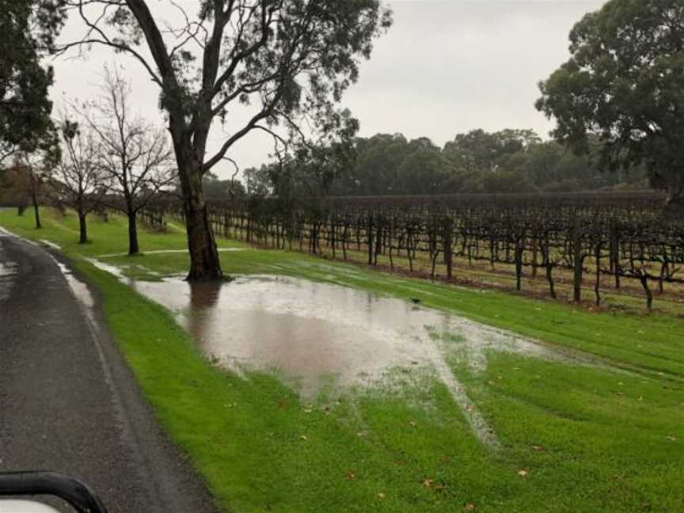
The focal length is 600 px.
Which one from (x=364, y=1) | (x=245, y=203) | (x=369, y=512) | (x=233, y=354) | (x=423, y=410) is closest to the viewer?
(x=369, y=512)

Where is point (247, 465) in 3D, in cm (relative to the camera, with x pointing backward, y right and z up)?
(-572, -90, -200)

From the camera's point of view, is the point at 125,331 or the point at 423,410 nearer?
the point at 423,410

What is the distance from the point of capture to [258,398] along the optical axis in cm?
777

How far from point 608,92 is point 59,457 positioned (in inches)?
1936

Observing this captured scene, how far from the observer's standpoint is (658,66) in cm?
4266

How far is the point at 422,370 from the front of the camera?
30.1 feet

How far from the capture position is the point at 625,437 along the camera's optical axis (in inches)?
253

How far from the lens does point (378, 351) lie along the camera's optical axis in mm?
10461

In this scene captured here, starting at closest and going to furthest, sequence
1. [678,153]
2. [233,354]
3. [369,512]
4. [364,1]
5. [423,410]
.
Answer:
[369,512] < [423,410] < [233,354] < [364,1] < [678,153]

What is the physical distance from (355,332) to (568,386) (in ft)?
15.5

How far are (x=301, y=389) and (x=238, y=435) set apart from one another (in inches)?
69.8

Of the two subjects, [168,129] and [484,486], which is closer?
[484,486]

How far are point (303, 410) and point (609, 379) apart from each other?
15.0 feet

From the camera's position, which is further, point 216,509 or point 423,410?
point 423,410

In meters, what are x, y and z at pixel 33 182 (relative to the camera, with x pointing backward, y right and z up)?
(-45.28, -23.32, 5.60)

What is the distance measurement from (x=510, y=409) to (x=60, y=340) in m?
7.90

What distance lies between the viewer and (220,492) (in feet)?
17.0

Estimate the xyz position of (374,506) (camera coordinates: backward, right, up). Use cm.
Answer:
(-498, 27, -208)

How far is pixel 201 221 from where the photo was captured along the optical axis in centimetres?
1981

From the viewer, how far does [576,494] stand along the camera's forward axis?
17.1 ft

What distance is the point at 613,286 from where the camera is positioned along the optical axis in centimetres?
1925

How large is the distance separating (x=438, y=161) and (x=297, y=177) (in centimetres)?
5977
